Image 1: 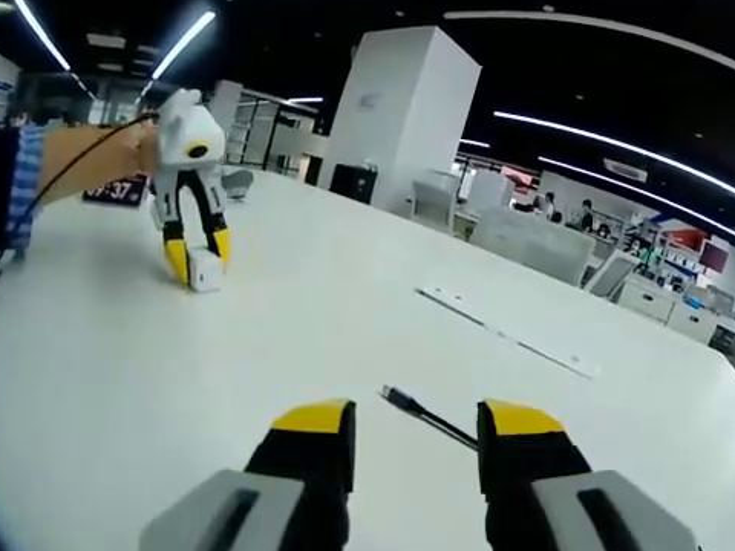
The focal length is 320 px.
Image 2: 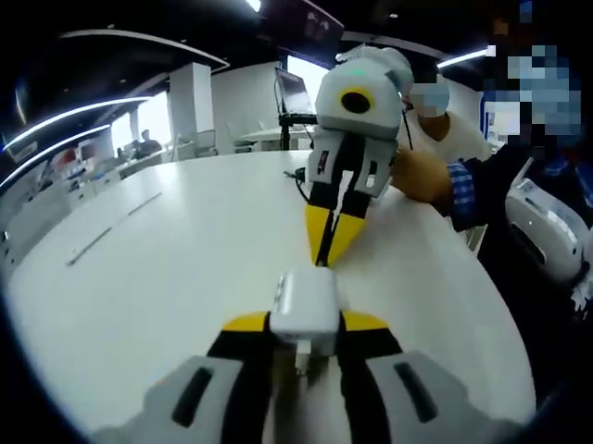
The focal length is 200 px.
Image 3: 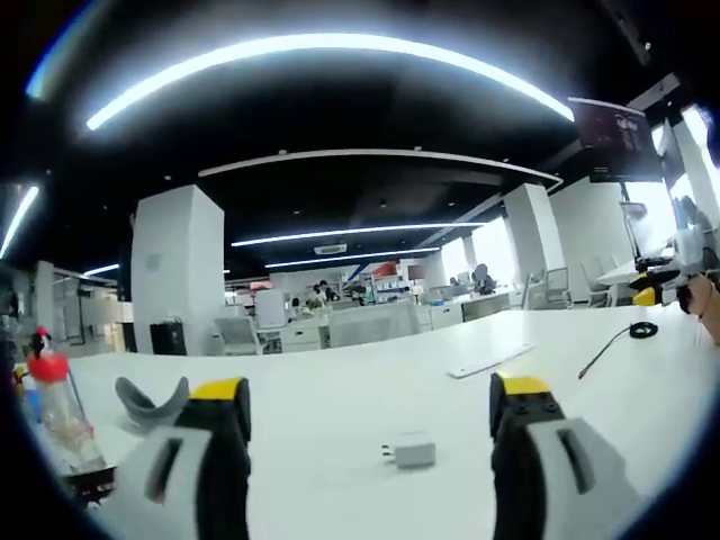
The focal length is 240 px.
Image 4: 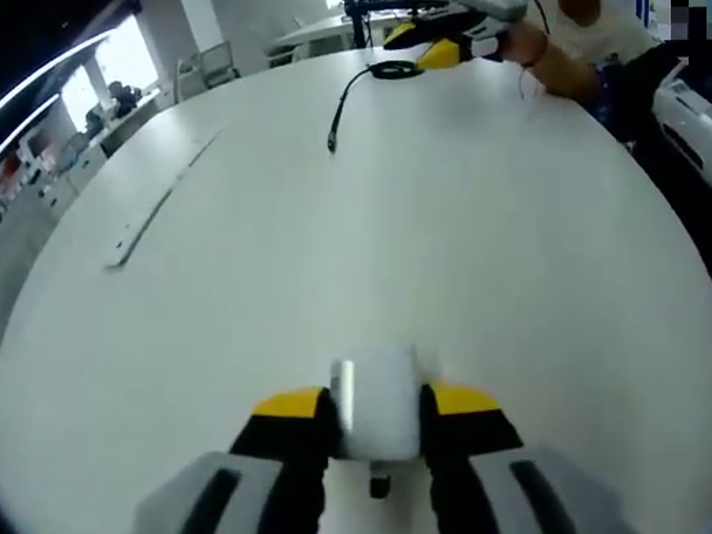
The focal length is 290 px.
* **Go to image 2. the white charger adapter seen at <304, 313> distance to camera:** 8.7 centimetres
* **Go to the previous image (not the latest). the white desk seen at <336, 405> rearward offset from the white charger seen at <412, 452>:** 21.0 centimetres
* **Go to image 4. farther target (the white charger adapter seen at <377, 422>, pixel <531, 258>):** pixel <531, 258>
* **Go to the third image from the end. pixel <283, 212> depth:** 26.9 centimetres
